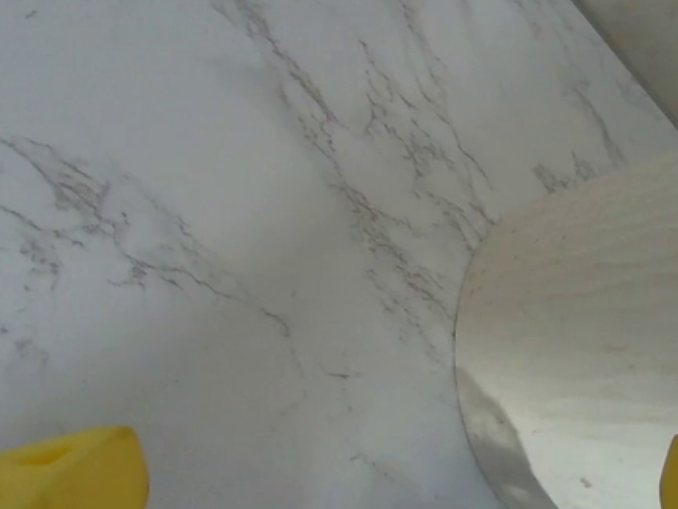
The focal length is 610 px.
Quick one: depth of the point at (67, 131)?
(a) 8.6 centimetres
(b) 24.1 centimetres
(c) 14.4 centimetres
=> (b)
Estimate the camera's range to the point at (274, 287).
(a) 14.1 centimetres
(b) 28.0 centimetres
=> (b)
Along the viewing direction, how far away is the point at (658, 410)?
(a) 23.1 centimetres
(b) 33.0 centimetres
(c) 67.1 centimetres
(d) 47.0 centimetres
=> (a)
